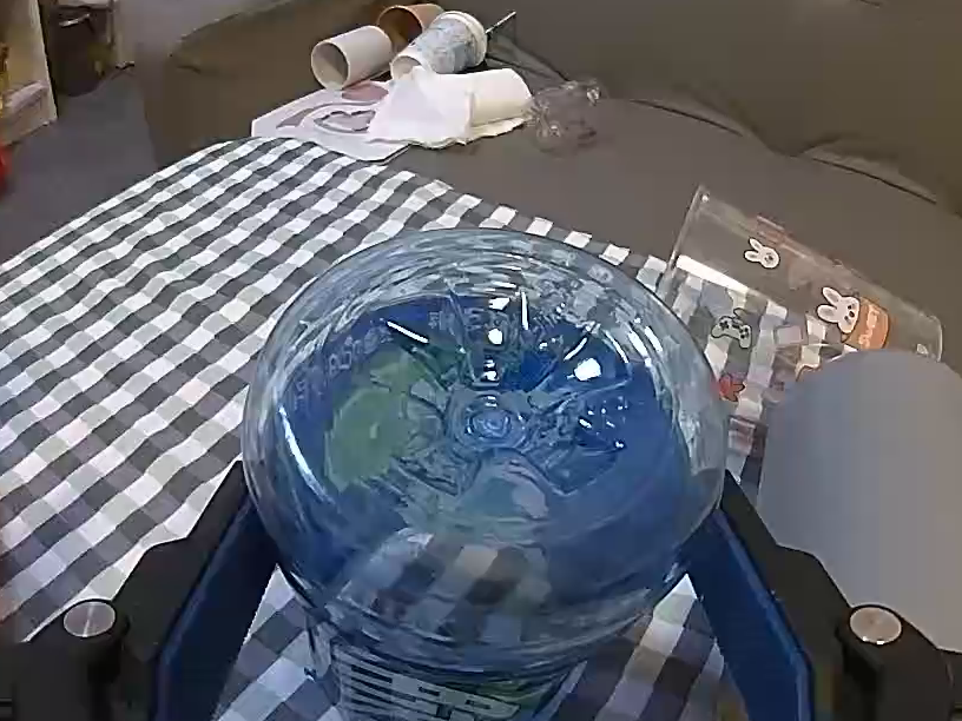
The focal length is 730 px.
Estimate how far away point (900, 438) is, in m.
0.15
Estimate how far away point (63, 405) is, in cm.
22.2
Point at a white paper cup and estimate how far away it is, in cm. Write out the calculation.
Pixel: (349, 57)
Edge pixels: (313, 70), (392, 43)
Size in the image = √((392 - 313)² + (70 - 43)²) = 83 px
True size ≈ 11.6 cm
Depth = focal length · true size / size in the image = 730 · 11.6 / 83 = 102.0 cm
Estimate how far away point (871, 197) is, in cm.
82.7
